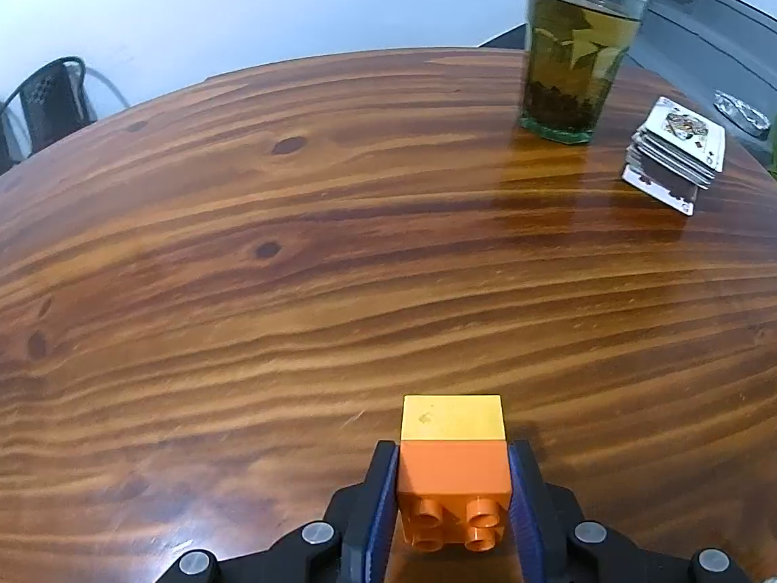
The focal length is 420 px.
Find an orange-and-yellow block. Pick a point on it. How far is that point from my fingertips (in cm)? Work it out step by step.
Where the fingertips would meet: pixel (447, 455), depth ≈ 13.1 cm
Orange-and-yellow block: pixel (454, 486), depth ≈ 11.4 cm
Forward = object depth - fingertip depth = 11.4 - 13.1 = -1.7 cm
Right of the fingertips ≈ 0.2 cm
Down from the fingertips ≈ 0.5 cm
Straight-line distance = sqrt(forward^2 + right^2 + down^2) = sqrt((-1.7)^2 + 0.2^2 + 0.5^2) = 1.8 cm
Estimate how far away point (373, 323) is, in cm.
18.8
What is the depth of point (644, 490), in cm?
15.5
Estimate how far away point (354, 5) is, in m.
1.121
